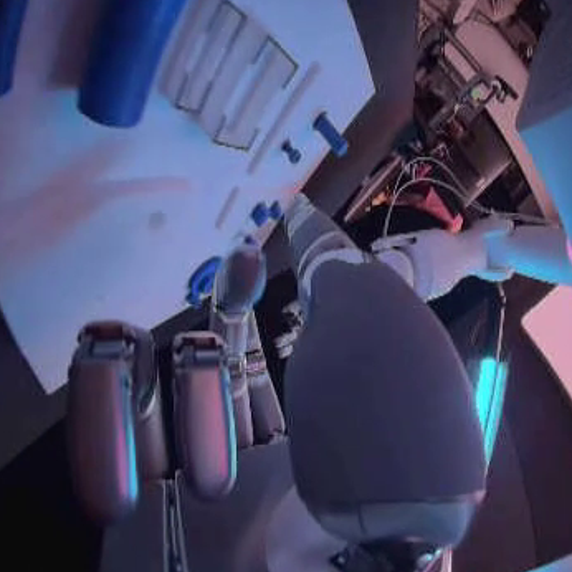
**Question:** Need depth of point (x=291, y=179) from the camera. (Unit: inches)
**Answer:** 12.1

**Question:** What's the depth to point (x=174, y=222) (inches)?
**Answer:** 7.5

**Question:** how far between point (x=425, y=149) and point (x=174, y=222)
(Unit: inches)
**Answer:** 27.0

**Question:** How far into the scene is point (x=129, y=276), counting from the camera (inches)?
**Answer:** 7.2

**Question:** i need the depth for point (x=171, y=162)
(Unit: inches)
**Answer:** 5.6

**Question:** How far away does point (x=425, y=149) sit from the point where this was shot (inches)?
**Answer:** 21.4

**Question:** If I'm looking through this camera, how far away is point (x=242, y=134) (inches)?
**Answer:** 6.1

